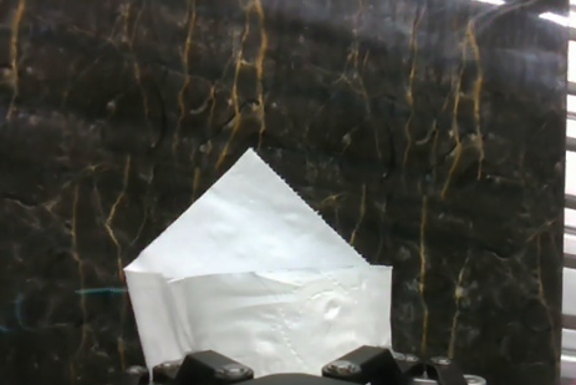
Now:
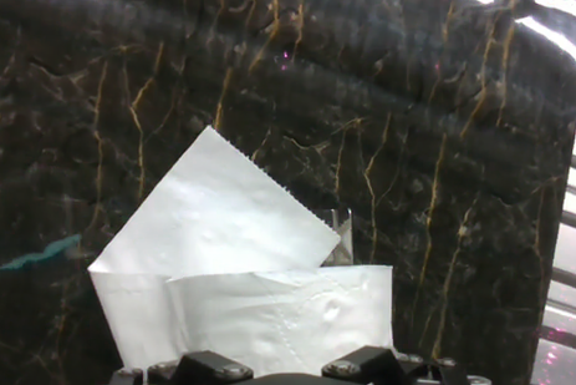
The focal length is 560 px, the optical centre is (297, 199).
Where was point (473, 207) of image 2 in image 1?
[466, 266]
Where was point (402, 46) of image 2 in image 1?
[368, 117]
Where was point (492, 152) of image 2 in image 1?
[477, 206]
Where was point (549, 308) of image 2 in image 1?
[567, 358]
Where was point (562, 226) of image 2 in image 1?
[566, 270]
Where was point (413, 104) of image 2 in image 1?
[387, 171]
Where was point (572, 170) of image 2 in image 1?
[568, 210]
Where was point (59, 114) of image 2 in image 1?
[39, 242]
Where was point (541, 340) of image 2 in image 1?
out of view
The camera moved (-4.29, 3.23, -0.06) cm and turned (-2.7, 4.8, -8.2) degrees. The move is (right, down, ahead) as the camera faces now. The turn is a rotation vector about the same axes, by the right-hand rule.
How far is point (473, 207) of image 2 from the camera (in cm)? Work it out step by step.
Match in image 1: (466, 266)
Lens distortion: small
Corrected for the turn = (466, 266) rotated by (2.7, -4.8, 8.2) degrees = (406, 258)
Disparity in x = 406 - 473 = -67 px
Pixels from centre = 406 - 297 = 109 px
Depth = (focal length * move right - pixels from centre * move ahead) / disparity = (560 * (-4.29) - 109 * (-0.06)) / (-67) = (-2402.4 - (-6.54)) / (-67) = -2395.86 / (-67) = 35.8 cm
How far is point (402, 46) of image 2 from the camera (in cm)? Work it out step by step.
Match in image 1: (368, 117)
Lens distortion: small
Corrected for the turn = (368, 117) rotated by (2.7, -4.8, 8.2) degrees = (334, 98)
Disparity in x = 334 - 402 = -68 px
Pixels from centre = 334 - 297 = 37 px
Depth = (focal length * move right - pixels from centre * move ahead) / disparity = (560 * (-4.29) - 37 * (-0.06)) / (-68) = (-2402.4 - (-2.22)) / (-68) = -2400.18 / (-68) = 35.3 cm
